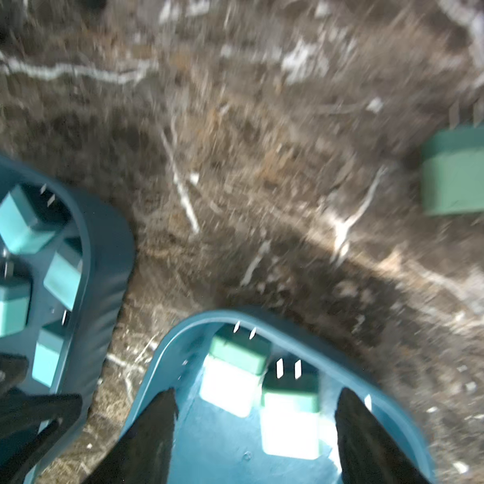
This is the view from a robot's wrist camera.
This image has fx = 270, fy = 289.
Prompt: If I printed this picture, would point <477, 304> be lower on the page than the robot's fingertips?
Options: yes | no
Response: no

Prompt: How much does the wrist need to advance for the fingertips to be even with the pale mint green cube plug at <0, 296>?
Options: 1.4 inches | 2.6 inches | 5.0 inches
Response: 5.0 inches

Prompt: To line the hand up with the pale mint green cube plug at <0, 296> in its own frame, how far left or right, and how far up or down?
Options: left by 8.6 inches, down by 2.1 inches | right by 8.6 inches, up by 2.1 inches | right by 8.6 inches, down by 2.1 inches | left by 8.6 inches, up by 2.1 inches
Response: left by 8.6 inches, down by 2.1 inches

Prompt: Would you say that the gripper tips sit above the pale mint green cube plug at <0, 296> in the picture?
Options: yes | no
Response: no

